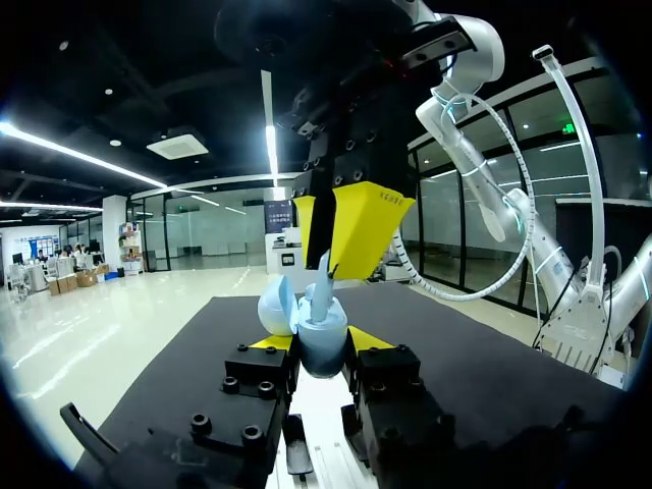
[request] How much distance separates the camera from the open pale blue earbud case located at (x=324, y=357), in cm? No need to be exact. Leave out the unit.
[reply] 9
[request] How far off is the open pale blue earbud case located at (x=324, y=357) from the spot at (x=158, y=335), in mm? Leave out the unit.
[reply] 2264
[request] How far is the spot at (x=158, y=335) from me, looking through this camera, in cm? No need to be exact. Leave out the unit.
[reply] 144
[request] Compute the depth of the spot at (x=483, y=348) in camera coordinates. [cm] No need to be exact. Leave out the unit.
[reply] 27
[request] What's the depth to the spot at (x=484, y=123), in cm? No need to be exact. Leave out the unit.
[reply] 191
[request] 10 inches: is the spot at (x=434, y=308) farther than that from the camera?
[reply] yes
